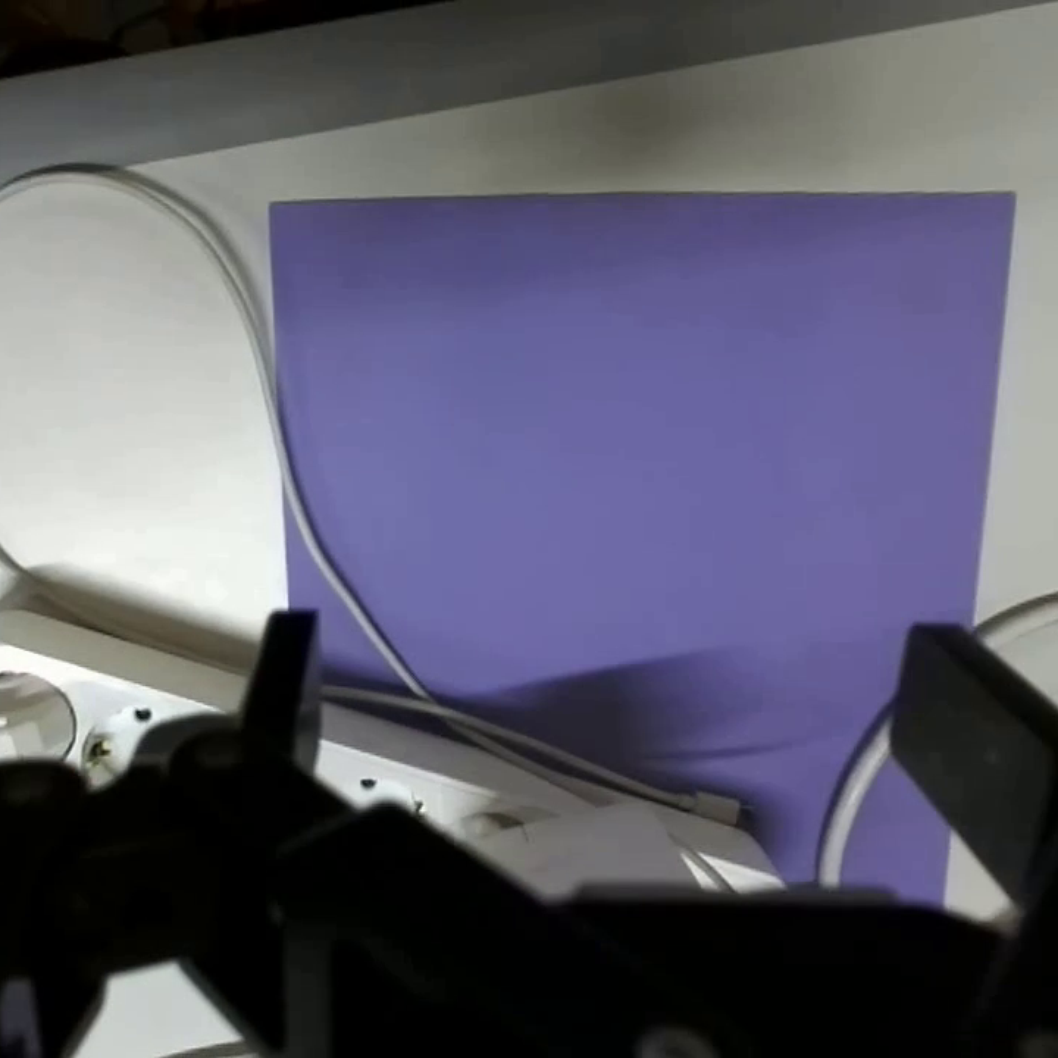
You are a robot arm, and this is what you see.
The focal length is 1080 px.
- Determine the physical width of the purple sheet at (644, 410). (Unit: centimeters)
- About 24.8 centimeters.
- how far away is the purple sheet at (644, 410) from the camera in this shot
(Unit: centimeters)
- Approximately 38.6 centimeters.
